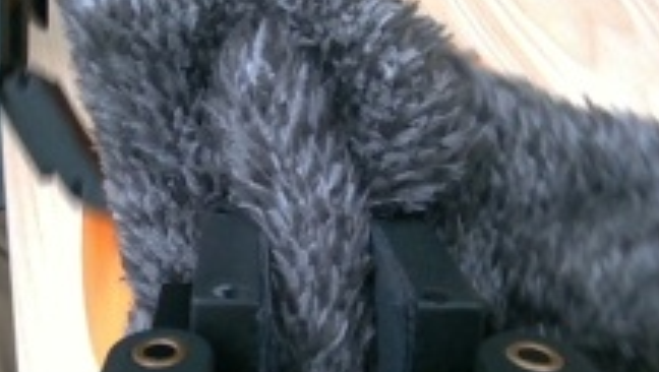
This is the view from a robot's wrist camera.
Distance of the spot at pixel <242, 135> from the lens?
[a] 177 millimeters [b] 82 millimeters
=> [b]
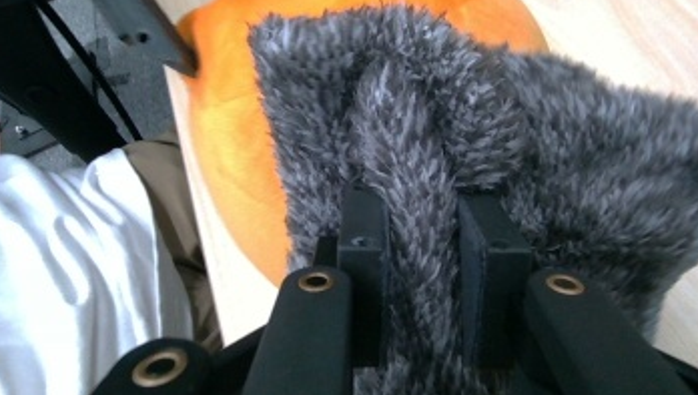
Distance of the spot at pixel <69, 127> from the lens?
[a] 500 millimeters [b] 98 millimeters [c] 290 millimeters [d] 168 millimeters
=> [a]
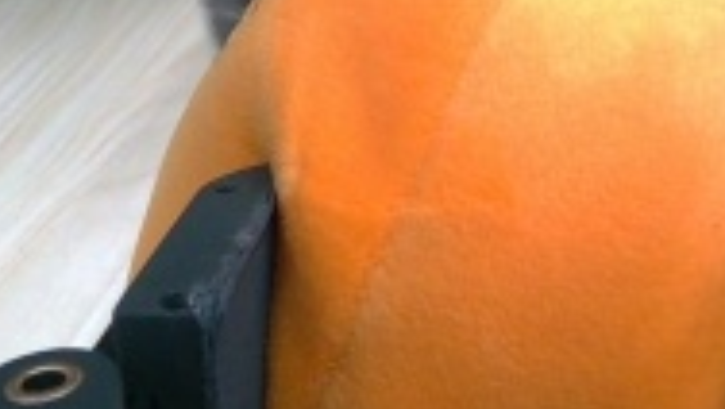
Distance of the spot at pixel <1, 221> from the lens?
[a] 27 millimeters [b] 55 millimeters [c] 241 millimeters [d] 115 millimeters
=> [c]
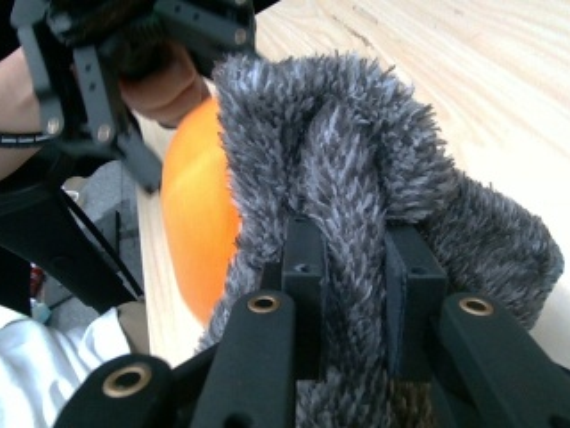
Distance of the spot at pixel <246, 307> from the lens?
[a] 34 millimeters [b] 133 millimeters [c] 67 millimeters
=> [c]
